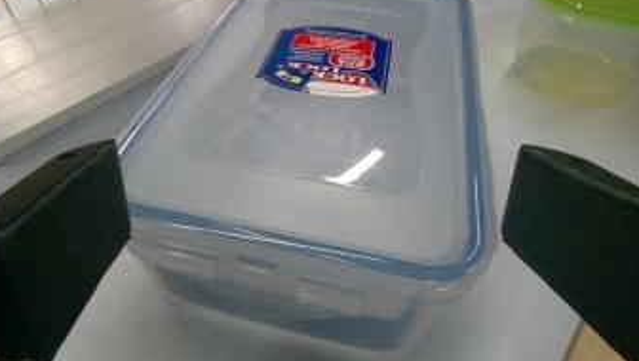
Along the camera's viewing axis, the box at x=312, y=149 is 13.9 centimeters out.
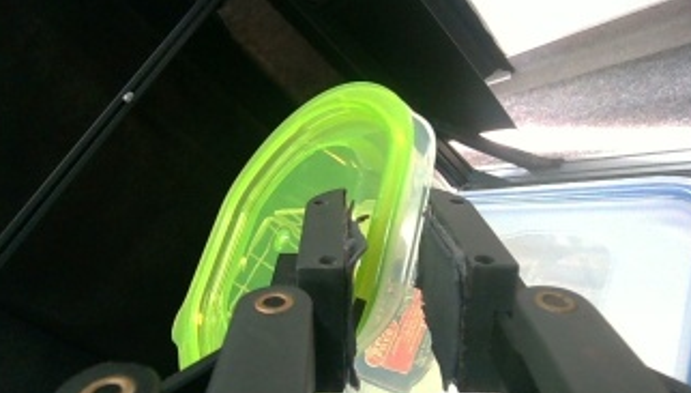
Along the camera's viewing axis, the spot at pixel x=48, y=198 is 103.4 centimeters out.
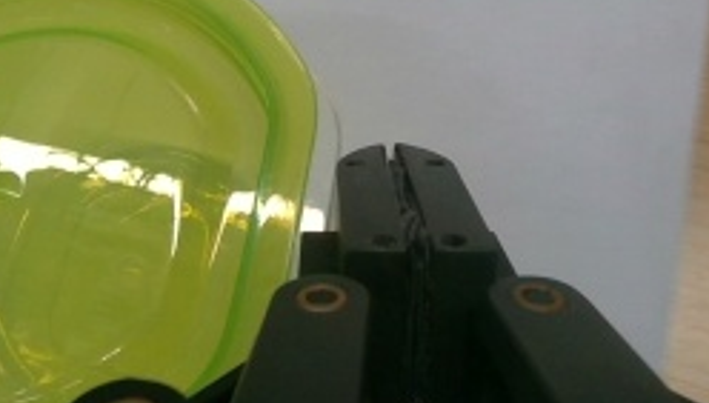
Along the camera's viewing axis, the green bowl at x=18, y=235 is 15.0 centimeters out.
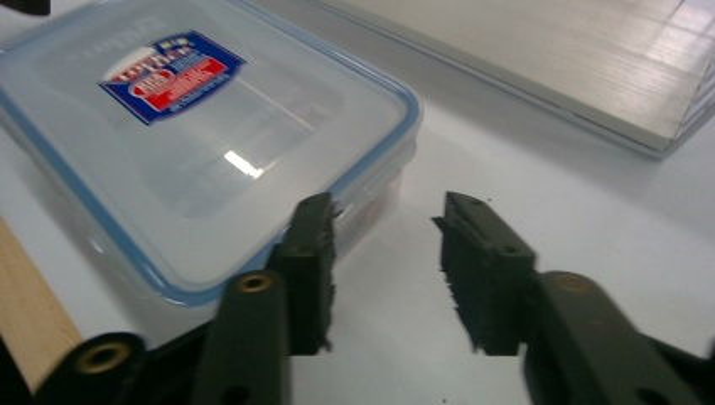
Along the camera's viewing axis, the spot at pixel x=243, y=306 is 5.9 centimeters out.
